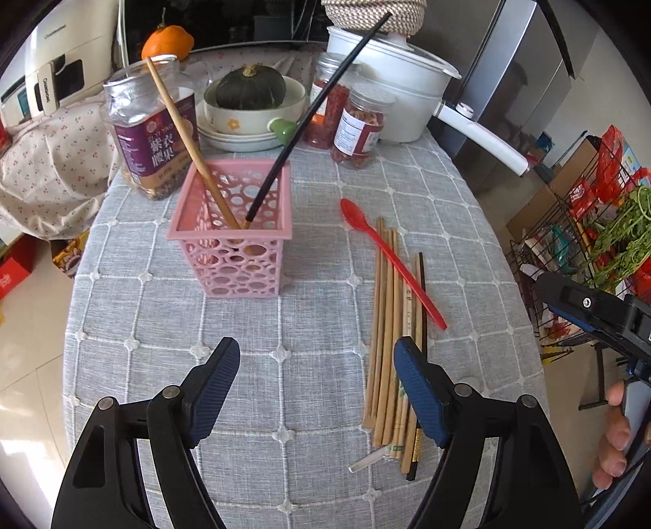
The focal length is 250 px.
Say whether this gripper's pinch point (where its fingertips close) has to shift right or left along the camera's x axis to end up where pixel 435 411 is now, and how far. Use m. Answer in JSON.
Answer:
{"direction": "right", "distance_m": 0.038}

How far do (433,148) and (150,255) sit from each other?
519 mm

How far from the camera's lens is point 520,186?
3.882 feet

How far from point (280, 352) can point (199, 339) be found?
0.074 meters

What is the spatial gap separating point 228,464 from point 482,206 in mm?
1223

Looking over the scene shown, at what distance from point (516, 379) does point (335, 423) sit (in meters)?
0.239

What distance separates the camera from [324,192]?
1.009 feet

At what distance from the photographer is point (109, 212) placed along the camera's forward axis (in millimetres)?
235

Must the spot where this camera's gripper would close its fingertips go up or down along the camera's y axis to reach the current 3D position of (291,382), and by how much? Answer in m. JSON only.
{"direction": "down", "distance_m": 0.056}

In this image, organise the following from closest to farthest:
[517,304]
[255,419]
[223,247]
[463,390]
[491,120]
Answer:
[463,390], [223,247], [255,419], [517,304], [491,120]

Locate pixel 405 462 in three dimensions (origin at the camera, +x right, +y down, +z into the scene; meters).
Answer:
(0.076, 0.165, 0.163)

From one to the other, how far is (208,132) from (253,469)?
38.1 cm

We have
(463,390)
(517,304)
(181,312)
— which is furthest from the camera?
(517,304)

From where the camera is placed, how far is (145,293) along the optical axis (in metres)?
0.206

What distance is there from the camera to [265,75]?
0.257 meters

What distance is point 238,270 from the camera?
183 millimetres

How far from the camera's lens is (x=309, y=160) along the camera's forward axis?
33.3 centimetres

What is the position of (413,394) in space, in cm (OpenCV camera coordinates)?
(3.7, 4.7, 8.5)

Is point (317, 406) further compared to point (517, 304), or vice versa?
point (517, 304)

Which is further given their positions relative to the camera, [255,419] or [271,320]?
[271,320]

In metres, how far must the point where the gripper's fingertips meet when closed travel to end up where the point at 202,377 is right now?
0.068

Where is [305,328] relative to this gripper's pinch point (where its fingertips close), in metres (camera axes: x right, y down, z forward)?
(-0.012, 0.014, 0.092)

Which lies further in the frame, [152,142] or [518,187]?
[518,187]

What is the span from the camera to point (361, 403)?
0.196 m

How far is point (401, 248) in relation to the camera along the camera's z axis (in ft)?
0.942

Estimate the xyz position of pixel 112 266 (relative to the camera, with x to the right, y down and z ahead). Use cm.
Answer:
(-23.0, -1.0, 20.8)

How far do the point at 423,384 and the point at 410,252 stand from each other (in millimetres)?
232
